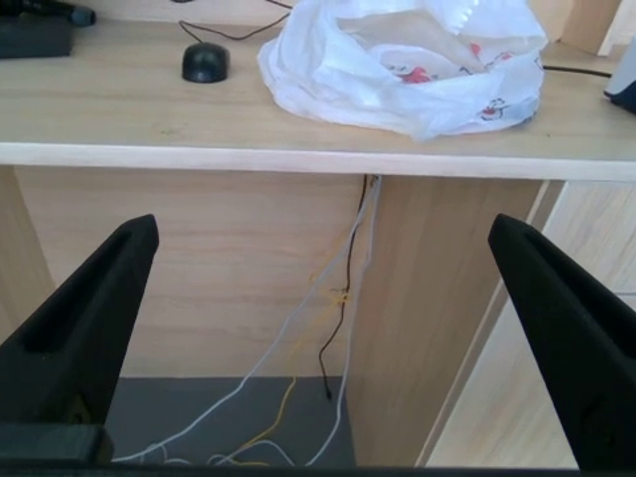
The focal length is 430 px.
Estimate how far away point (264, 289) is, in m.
1.014
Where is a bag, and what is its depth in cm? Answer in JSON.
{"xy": [420, 68], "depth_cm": 49.4}
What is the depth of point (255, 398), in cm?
114.7
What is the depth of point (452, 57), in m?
0.516
